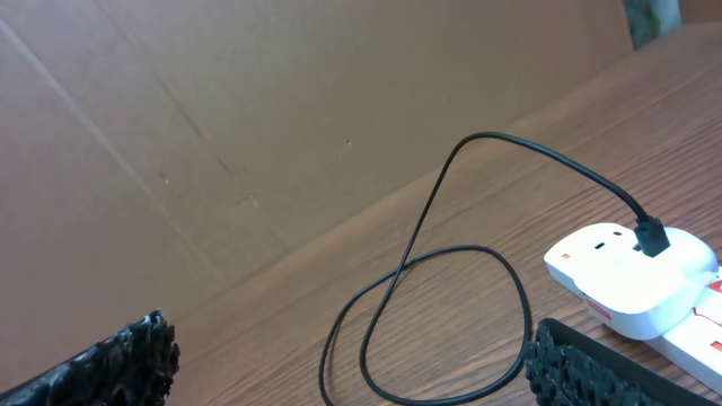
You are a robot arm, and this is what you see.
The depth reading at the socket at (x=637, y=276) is 214 mm.
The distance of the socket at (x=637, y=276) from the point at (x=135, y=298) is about 759 mm.
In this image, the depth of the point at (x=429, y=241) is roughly 457 mm.
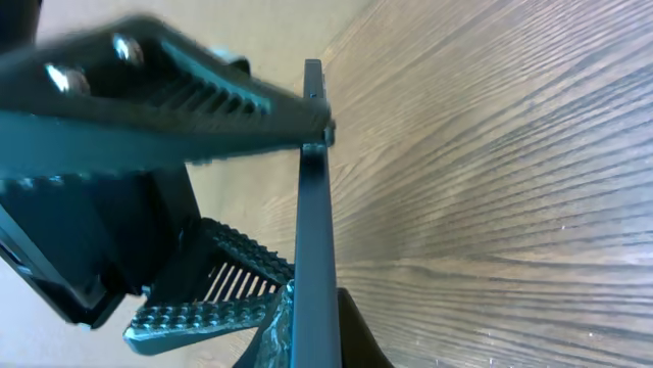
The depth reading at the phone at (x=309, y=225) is 74 mm.
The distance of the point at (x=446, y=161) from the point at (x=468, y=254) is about 80 mm.
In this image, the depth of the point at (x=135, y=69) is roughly 95 mm.
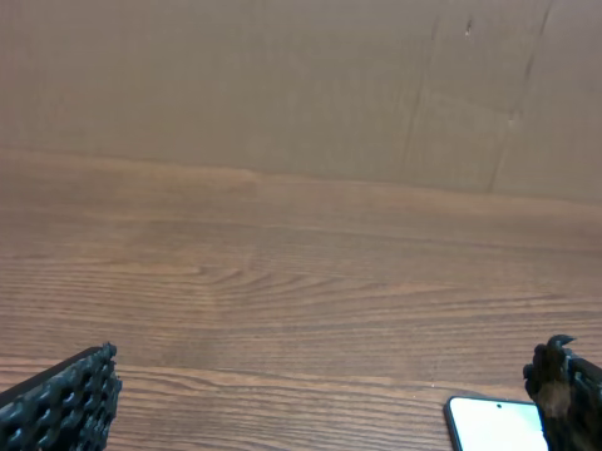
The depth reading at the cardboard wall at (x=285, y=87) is 564 mm.
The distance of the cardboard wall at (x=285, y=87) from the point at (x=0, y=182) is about 382 mm.
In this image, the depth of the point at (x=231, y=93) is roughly 569 mm.
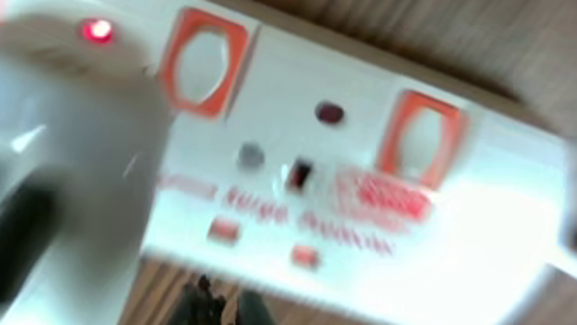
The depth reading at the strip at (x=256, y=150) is 131 mm.
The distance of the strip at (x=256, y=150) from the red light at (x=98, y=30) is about 45 mm.
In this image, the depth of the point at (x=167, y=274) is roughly 182 mm.
